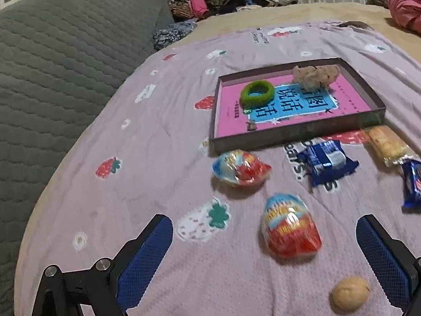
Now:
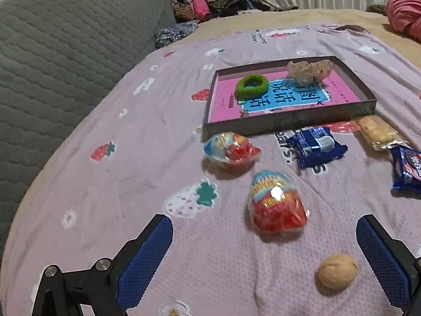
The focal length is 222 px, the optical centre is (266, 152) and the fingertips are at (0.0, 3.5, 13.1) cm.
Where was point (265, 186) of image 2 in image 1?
[280, 213]
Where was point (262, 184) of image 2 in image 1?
[276, 210]
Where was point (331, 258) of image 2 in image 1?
[344, 281]
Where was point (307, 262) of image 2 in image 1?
[322, 284]
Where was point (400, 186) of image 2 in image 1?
[410, 203]
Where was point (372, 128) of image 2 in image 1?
[383, 141]
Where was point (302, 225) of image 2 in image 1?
[316, 249]
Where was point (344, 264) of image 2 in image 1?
[357, 288]
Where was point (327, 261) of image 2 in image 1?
[341, 285]
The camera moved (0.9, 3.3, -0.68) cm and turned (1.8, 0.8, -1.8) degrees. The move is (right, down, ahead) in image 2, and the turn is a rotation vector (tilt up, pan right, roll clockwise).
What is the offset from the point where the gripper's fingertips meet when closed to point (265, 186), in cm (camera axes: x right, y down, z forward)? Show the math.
Same point in image 1: (280, 213)
Lens distortion: small
Without the rotation = (280, 213) rotated by (-1.8, -0.8, 1.8) degrees = (275, 221)
Parallax in y = 221 - 186 = 35 px
Pixels from centre = 221 - 152 = 69 px
Depth = (focal length × move down - pixels from centre × move ahead) / parallax = (222 × 3.3 - 69 × (-0.68)) / 35 = (732.6 - (-46.92)) / 35 = 779.52 / 35 = 22.3 cm
Right of the camera = (x - centre x) × depth / focal length = (265 - 266) × 22.3 / 222 = -0.1 cm
Down from the camera = (y - centre y) × depth / focal length = (186 - 152) × 22.3 / 222 = 3.4 cm
From the fingertips = (right, down, depth) - fingertips = (-0.1, 3.4, 22.3) - (0.0, 3.5, 13.1) = (-0.1, -0.1, 9.2) cm
Between the fingers? no
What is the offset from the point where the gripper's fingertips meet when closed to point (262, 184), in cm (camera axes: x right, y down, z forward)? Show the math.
Same point in image 1: (276, 210)
Lens distortion: small
Without the rotation = (276, 210) rotated by (-1.8, -0.8, 1.8) degrees = (271, 218)
Parallax in y = 218 - 184 = 34 px
Pixels from centre = 218 - 152 = 66 px
Depth = (focal length × move down - pixels from centre × move ahead) / parallax = (222 × 3.3 - 66 × (-0.68)) / 34 = (732.6 - (-44.88)) / 34 = 777.48 / 34 = 22.9 cm
Right of the camera = (x - centre x) × depth / focal length = (262 - 266) × 22.9 / 222 = -0.4 cm
Down from the camera = (y - centre y) × depth / focal length = (184 - 152) × 22.9 / 222 = 3.3 cm
From the fingertips = (right, down, depth) - fingertips = (-0.4, 3.3, 22.9) - (0.0, 3.5, 13.1) = (-0.4, -0.2, 9.8) cm
Between the fingers? no
